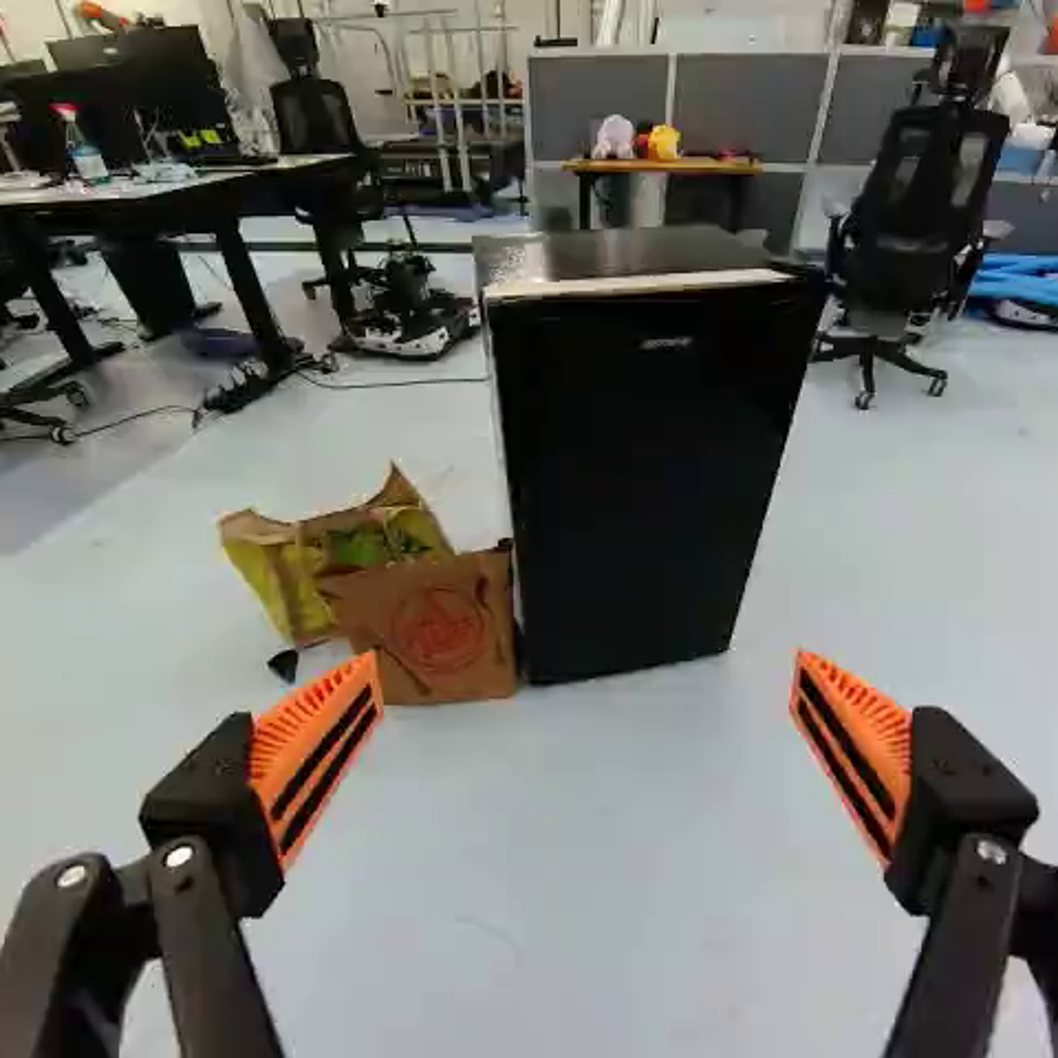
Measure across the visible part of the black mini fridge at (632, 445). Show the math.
Actual size ≈ 45.2 cm
Edges: (504, 460), (791, 428)
Apparent size = √((791 − 504)² + (460 − 428)²) = 289 px
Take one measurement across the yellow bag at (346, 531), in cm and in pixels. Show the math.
Actual size ≈ 43.1 cm
Edges: (254, 593), (414, 486)
Apparent size = √((414 − 254)² + (593 − 486)²) = 192 px
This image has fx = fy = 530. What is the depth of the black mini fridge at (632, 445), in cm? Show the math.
Distance = focal length × actual size ÷ apparent size = 530 × 45.2 ÷ 289 = 82.9 cm
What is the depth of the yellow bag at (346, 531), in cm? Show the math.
Distance = focal length × actual size ÷ apparent size = 530 × 43.1 ÷ 192 = 119.0 cm
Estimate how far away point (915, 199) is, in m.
1.793
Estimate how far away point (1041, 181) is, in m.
2.777
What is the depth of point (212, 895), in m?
0.096
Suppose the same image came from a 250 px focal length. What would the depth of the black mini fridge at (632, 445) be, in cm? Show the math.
Distance = focal length × actual size ÷ apparent size = 250 × 45.2 ÷ 289 = 39.1 cm
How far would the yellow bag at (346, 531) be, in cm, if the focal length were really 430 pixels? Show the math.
Distance = focal length × actual size ÷ apparent size = 430 × 43.1 ÷ 192 = 96.5 cm
